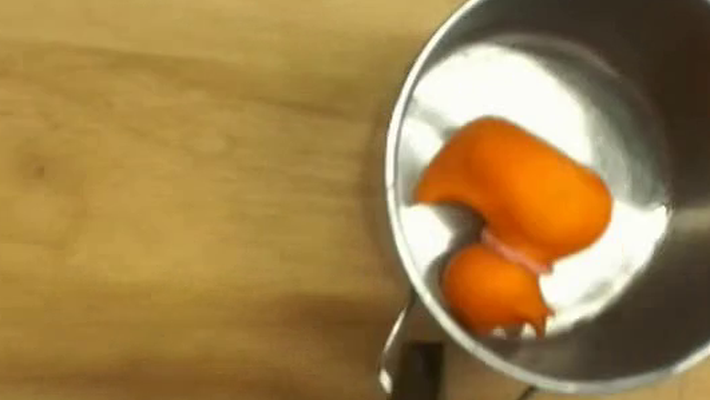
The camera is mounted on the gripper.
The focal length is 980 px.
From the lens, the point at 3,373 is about 26.4cm away.
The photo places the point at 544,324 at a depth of 26.5cm.
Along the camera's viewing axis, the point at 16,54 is 26.4cm out.
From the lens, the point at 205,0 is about 26.8cm away.
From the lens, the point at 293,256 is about 27.0cm away.
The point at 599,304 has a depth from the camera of 27.0cm.
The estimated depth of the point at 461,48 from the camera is 26.7cm.
